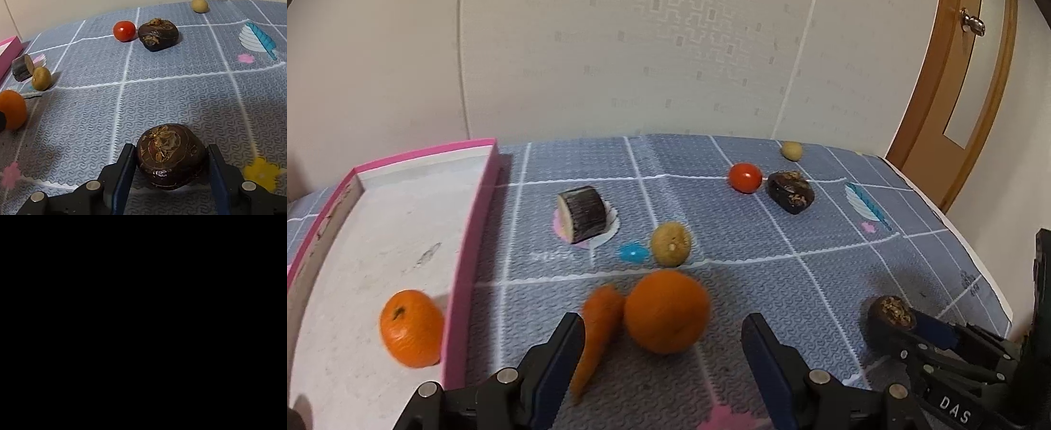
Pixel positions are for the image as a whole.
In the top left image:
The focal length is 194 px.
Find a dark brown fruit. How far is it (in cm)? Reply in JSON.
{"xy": [170, 155], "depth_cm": 10.4}
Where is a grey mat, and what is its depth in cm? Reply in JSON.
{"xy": [281, 105], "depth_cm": 14.9}
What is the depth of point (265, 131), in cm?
13.4
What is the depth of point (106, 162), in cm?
12.9
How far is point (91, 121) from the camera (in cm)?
15.5
